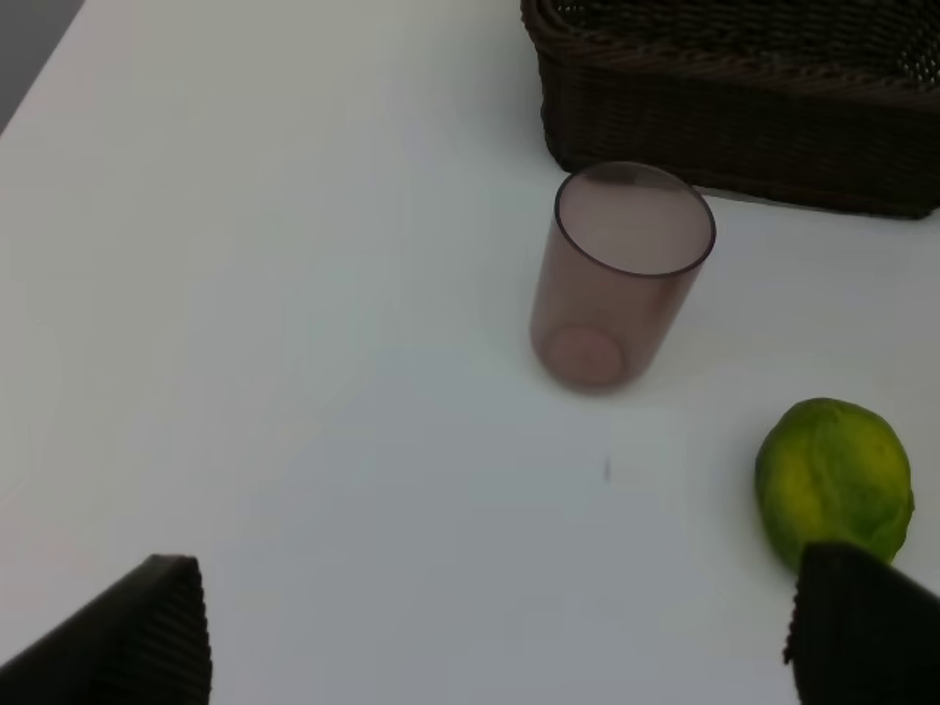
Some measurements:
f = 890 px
For someone looking through this camera's viewfinder, is the mauve cup on their left or right?
1: left
2: right
2: right
From the camera's view, the mauve cup is on which side of the green fruit at pixel (x=833, y=469): left or right?
1: left
2: right
1: left
Which direction, right or left, would you tug the green fruit at pixel (x=833, y=469) to get it nearer the middle of the image?
1: left
2: right
1: left
